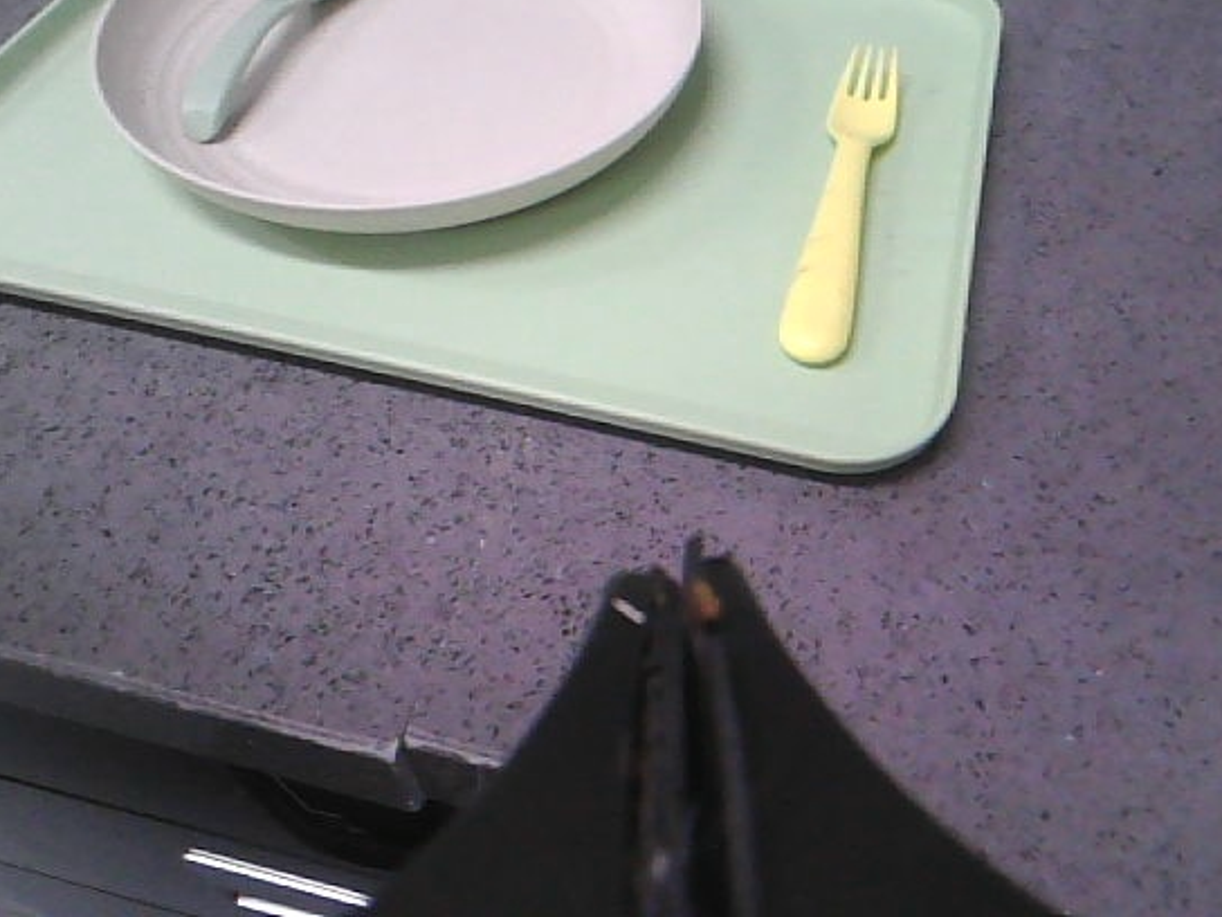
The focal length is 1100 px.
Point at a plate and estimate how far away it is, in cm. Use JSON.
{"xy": [513, 41], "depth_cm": 45.3}
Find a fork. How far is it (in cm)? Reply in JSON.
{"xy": [816, 320], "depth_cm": 34.7}
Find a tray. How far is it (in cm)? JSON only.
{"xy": [616, 304], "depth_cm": 36.2}
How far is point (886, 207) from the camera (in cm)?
39.2
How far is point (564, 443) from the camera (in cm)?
32.7
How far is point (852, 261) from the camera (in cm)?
36.4
